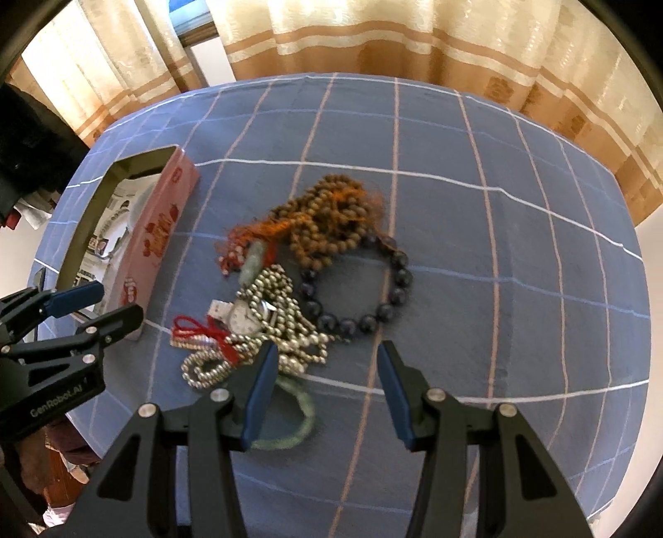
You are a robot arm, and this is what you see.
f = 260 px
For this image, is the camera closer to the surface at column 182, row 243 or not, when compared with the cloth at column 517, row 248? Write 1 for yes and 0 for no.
0
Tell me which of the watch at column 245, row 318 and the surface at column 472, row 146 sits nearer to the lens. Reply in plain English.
Of the surface at column 472, row 146 and the watch at column 245, row 318, the one nearer the lens is the watch at column 245, row 318.
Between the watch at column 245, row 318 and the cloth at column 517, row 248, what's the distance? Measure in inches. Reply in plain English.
In the real scene, the watch at column 245, row 318 and the cloth at column 517, row 248 are separated by 9 inches, point to point.
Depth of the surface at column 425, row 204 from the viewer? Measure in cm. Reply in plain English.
The estimated depth of the surface at column 425, row 204 from the camera is 20 centimeters.
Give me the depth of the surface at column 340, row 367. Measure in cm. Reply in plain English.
The surface at column 340, row 367 lies at roughly 16 centimeters from the camera.
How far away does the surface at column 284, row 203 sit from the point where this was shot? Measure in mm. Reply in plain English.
The surface at column 284, row 203 appears at a camera distance of 213 millimeters.
